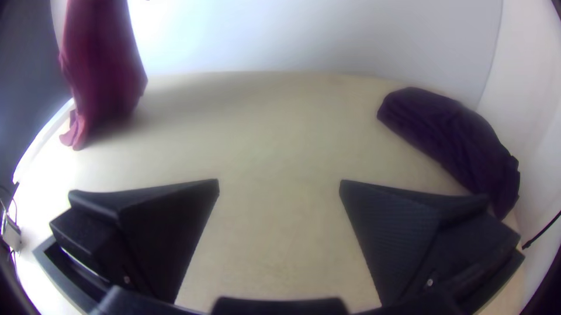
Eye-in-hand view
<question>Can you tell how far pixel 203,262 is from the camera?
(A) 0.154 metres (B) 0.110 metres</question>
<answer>(A) 0.154 metres</answer>
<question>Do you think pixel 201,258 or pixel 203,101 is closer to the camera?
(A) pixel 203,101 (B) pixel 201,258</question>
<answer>(B) pixel 201,258</answer>
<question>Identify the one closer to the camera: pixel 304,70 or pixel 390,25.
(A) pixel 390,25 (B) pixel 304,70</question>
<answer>(A) pixel 390,25</answer>
